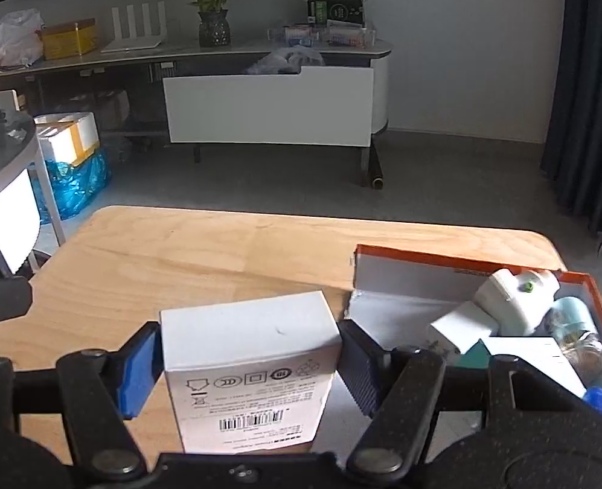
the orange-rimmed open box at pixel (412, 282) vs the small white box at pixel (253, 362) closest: The small white box
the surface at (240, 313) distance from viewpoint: 5.2 inches
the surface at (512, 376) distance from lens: 3.3 inches
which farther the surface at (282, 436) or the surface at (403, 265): The surface at (403, 265)
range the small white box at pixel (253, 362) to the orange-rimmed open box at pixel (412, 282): 11.6 inches
